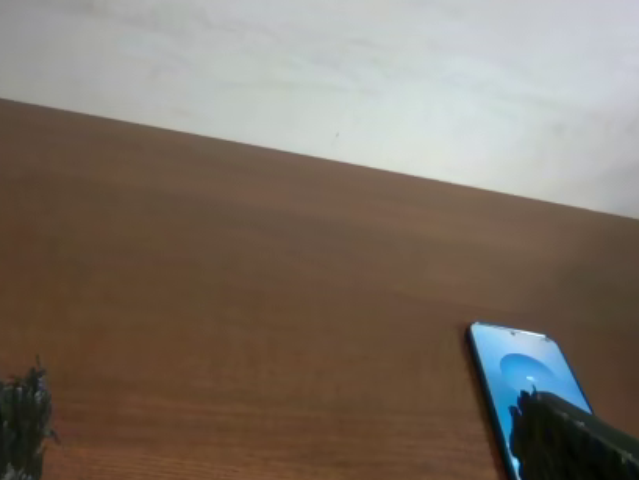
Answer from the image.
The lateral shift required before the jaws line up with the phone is 17.3 centimeters to the right.
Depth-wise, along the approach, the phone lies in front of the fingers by 23.0 centimeters.
